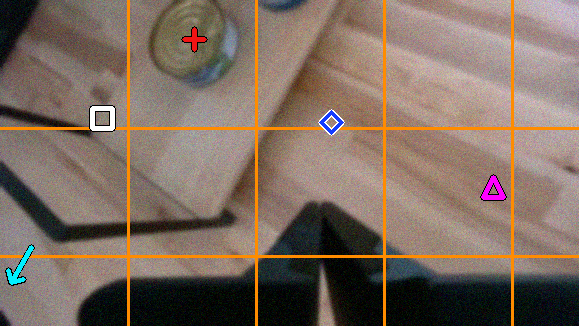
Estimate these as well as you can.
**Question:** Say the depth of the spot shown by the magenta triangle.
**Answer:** 25.0 centimeters

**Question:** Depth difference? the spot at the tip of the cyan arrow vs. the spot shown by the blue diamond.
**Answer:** 11.4 centimeters

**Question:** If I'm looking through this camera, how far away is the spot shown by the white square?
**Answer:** 35.3 centimeters

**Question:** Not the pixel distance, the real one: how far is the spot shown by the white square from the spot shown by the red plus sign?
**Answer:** 15.9 centimeters

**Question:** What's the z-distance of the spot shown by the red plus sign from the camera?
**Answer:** 28.6 centimeters

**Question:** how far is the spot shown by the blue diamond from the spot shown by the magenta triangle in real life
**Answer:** 15.5 centimeters

